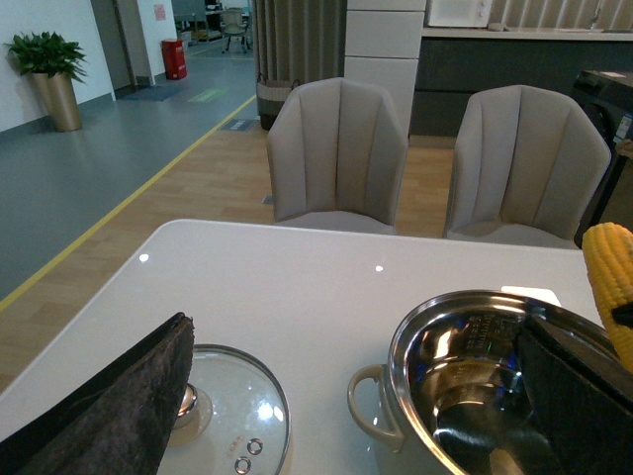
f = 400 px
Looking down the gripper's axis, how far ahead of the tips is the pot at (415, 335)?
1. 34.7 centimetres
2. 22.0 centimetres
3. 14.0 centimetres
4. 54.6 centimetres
2.
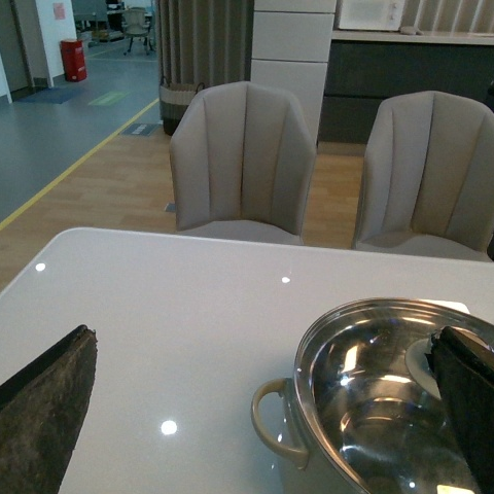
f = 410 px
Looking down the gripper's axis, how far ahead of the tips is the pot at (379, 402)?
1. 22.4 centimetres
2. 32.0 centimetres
1.
